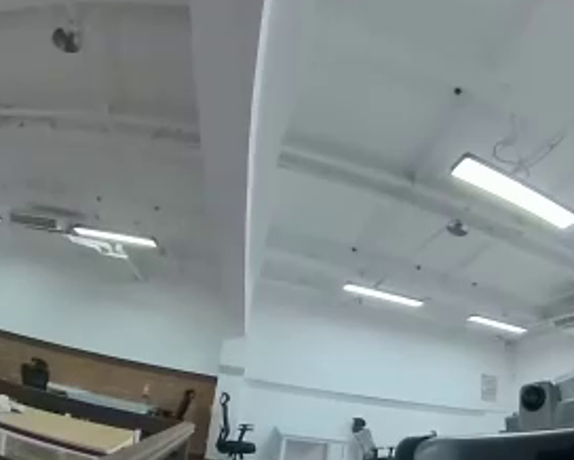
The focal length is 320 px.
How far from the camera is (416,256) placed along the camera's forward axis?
4.422 metres

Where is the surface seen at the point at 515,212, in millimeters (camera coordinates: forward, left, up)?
(3177, -2561, 352)

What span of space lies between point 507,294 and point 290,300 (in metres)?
3.854

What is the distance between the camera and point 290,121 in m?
3.114

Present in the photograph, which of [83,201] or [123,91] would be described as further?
[83,201]

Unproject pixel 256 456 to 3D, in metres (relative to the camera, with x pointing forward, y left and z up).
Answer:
(4.236, 0.611, -3.550)

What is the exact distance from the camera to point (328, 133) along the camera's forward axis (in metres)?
3.133

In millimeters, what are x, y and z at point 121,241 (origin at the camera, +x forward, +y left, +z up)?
(4246, 2232, -69)

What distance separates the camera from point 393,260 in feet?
15.378

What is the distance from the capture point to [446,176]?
10.406 feet

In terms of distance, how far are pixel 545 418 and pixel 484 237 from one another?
4.171m

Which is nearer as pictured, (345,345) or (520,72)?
(520,72)

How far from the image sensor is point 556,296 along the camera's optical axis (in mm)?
4229

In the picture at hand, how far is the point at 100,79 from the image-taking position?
2800mm

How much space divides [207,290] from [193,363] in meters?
1.272

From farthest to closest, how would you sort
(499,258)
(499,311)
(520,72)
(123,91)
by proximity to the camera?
(499,311) > (499,258) > (123,91) > (520,72)

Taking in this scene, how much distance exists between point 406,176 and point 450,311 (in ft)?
11.213

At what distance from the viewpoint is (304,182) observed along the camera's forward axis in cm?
368.2

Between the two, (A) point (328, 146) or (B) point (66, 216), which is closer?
(A) point (328, 146)

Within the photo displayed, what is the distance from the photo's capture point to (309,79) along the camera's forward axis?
2685mm

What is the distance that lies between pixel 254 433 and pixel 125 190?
4.055m

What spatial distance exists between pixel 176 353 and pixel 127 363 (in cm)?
83.7

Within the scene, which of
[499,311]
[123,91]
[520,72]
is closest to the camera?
[520,72]
